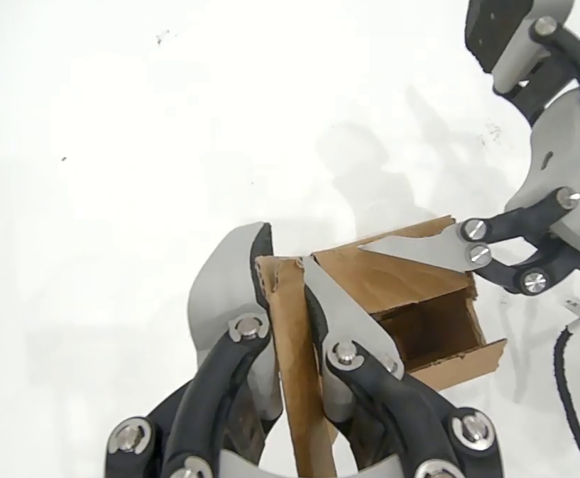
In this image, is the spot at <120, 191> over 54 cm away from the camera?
no
